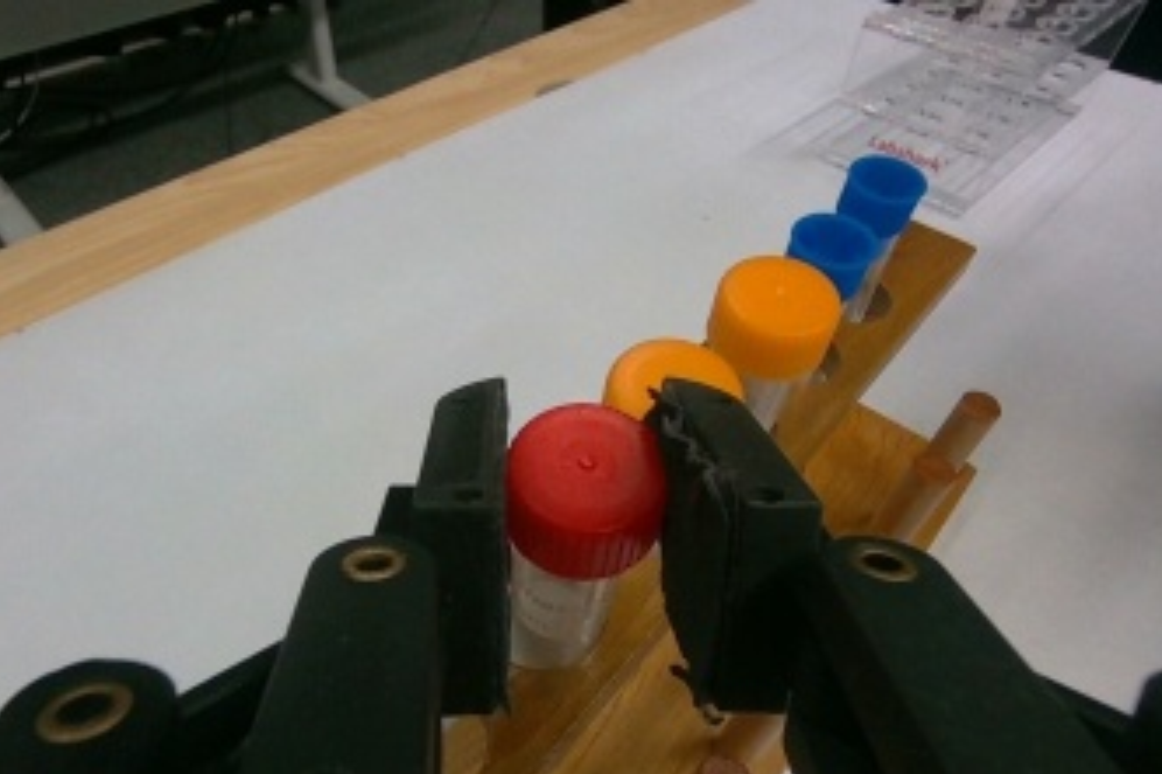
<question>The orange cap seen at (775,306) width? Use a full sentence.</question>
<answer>In reality, the orange cap seen at (775,306) is 20mm wide.</answer>
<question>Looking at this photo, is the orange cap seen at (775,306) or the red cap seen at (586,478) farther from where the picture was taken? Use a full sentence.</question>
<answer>Of the two, the orange cap seen at (775,306) and the red cap seen at (586,478), the farther is the orange cap.</answer>
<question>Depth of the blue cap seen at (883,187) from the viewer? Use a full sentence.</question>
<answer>The distance from the camera to the blue cap seen at (883,187) is 163mm.</answer>
